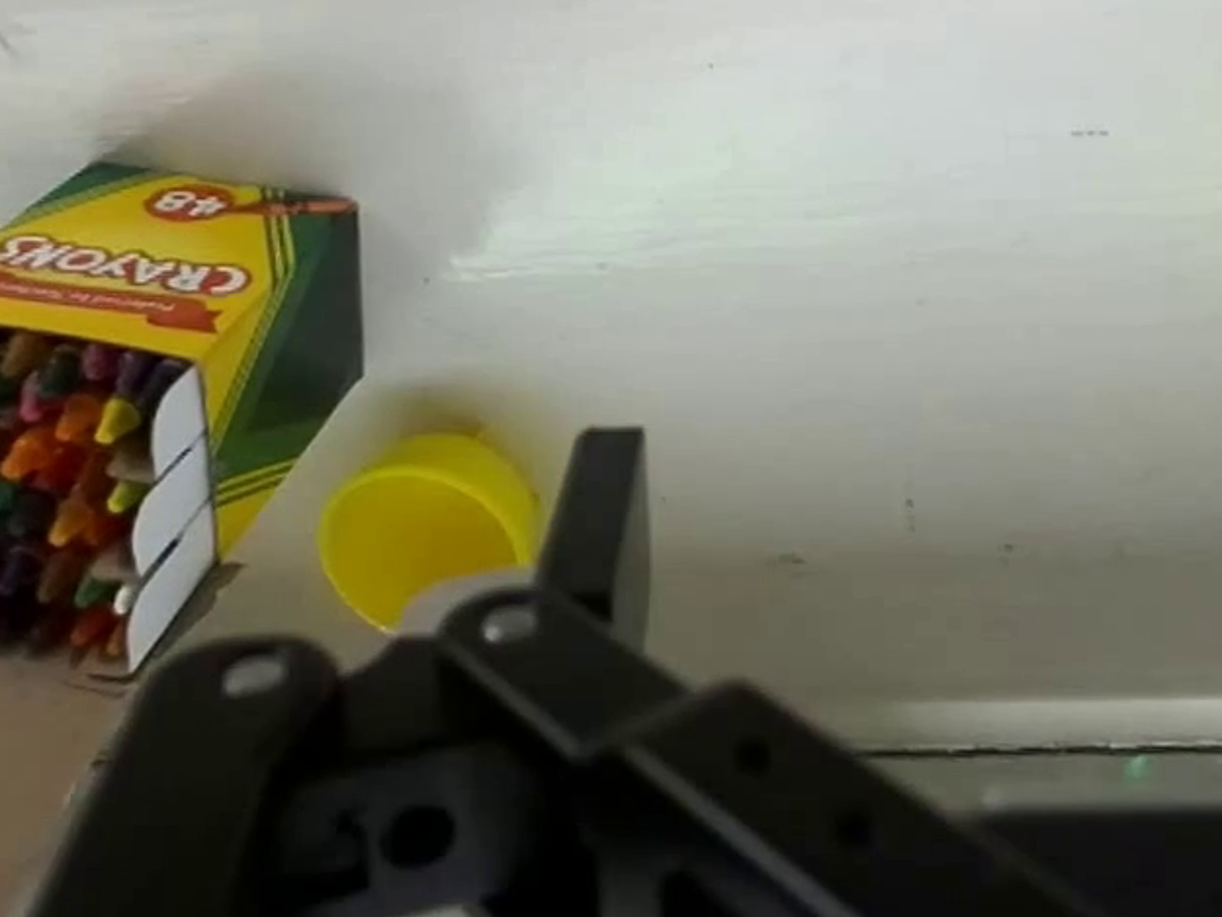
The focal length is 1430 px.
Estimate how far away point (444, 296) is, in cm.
39.3
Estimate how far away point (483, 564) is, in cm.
39.8
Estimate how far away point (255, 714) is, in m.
0.10
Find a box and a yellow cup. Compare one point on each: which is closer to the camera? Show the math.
Box: at (116, 261), depth ≈ 32.9 cm
Yellow cup: at (427, 521), depth ≈ 39.5 cm
Depths: 32.9 < 39.5
Closer to the camera: box
